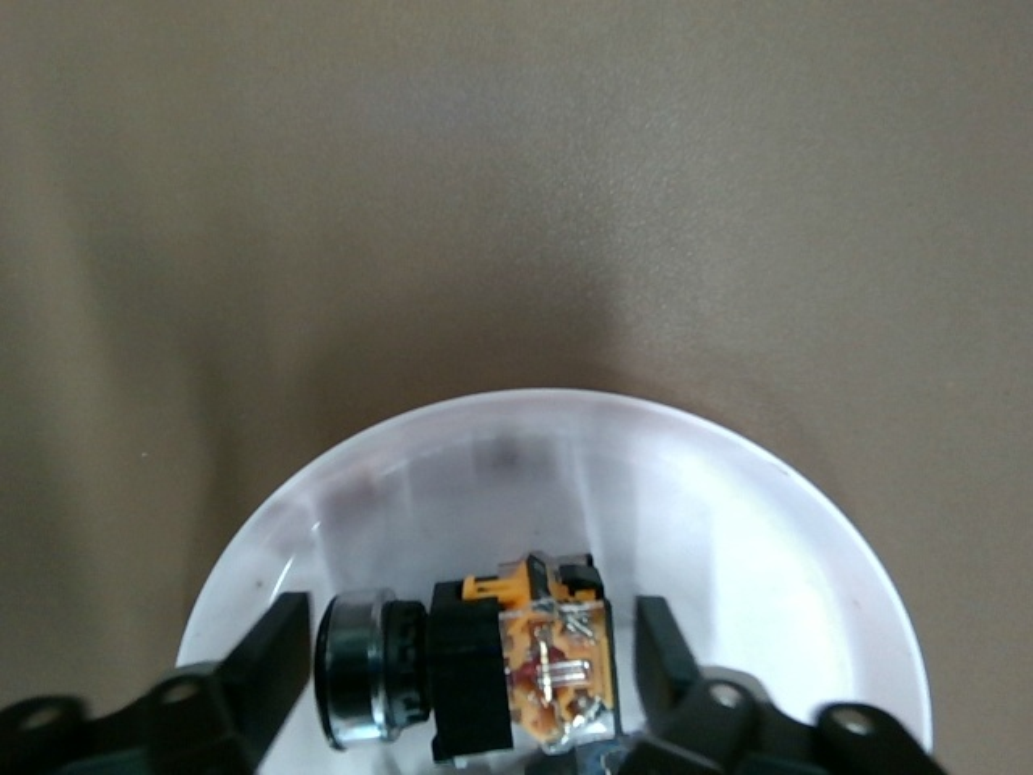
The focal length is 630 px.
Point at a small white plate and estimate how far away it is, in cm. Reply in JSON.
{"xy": [690, 515], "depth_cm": 15.7}
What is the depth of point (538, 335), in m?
0.158
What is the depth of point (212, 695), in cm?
10.9
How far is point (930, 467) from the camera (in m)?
0.162
